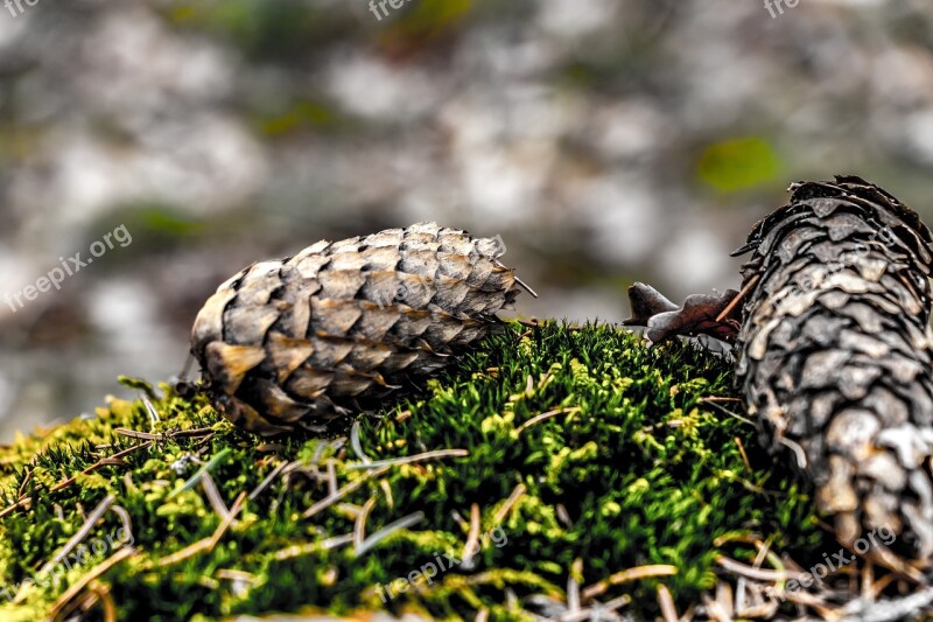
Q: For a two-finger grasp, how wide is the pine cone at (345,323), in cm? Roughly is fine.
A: 4cm wide.
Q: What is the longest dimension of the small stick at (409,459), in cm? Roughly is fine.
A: around 3cm
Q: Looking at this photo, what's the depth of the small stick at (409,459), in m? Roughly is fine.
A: Somewhere near 0.23m.
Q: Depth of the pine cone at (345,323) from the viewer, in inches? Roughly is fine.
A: That's 10in.
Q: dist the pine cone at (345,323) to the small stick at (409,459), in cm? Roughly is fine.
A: Roughly 4cm in a straight line.
